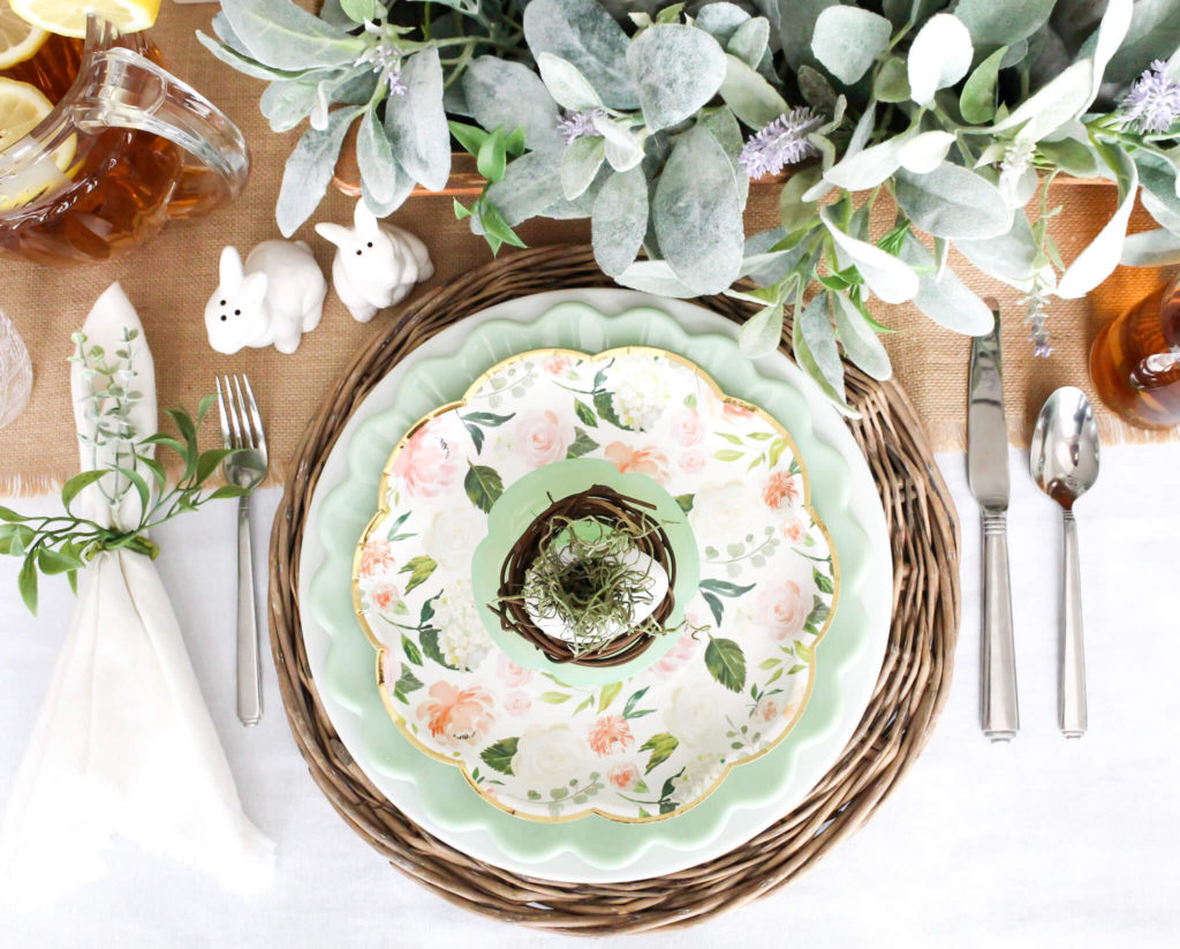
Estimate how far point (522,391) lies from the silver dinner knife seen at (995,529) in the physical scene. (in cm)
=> about 25.9 centimetres
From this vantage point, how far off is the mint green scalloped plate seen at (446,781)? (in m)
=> about 0.598 metres
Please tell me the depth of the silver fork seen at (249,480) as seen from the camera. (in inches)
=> about 26.3 inches
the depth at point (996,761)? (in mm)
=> about 662 millimetres
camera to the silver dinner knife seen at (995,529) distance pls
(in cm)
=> about 65.5 centimetres
